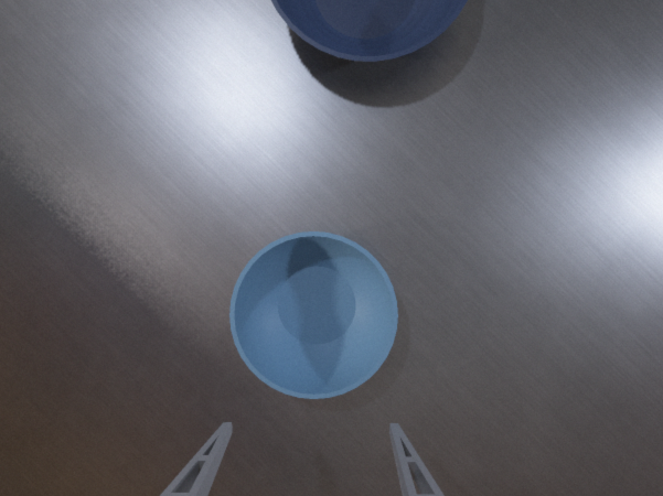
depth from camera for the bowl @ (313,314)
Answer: ~258 millimetres
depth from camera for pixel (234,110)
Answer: ~259 millimetres
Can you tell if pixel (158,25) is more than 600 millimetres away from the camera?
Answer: No
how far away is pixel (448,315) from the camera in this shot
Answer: ~261 millimetres
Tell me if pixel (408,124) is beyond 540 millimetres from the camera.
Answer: No
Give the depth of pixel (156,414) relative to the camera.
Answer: ~266 millimetres
